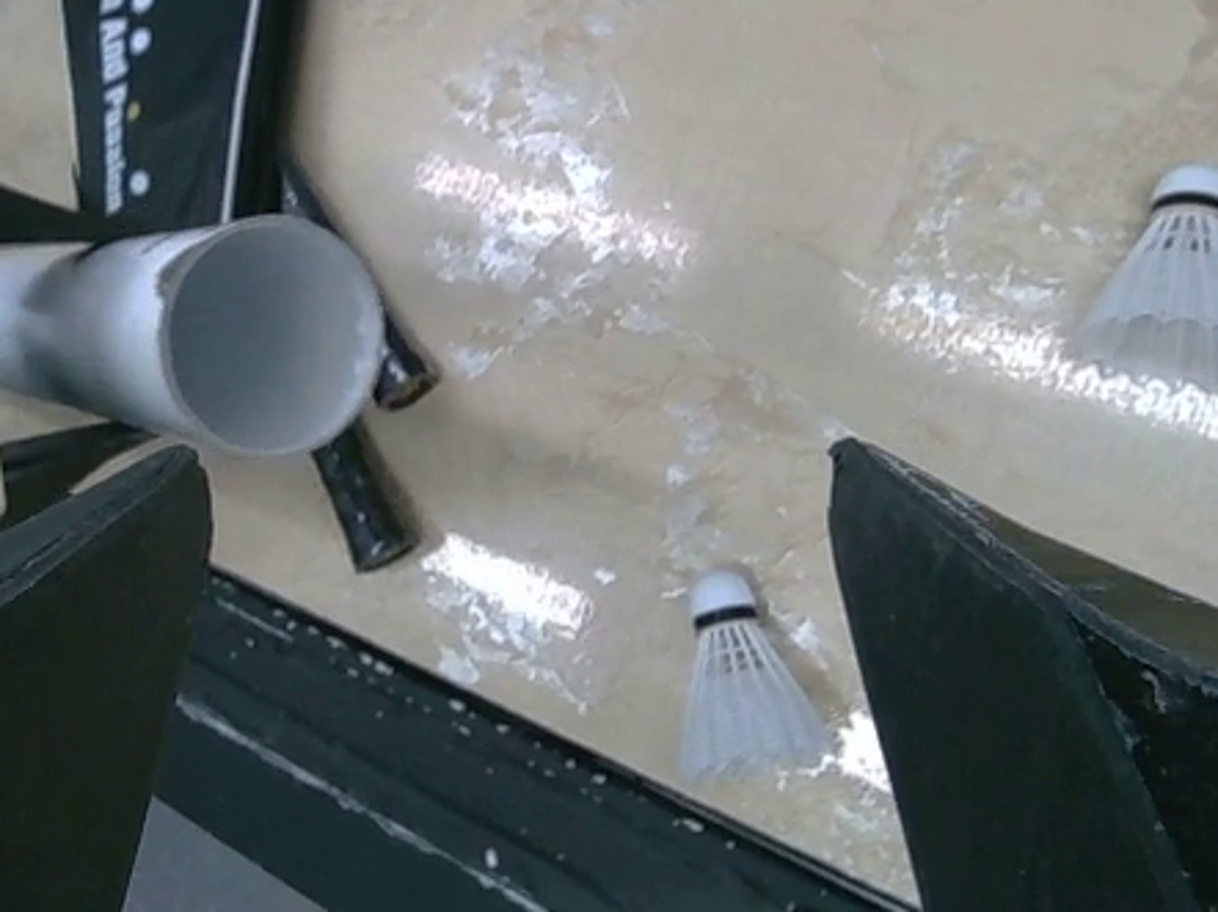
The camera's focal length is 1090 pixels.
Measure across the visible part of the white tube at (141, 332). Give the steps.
Real size: about 6.1 cm
Edges: (141, 238), (141, 425)
Size in pixels = 425 - 238 = 187 px
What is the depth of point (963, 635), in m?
0.102
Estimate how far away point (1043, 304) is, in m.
0.425
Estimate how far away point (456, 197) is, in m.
0.528
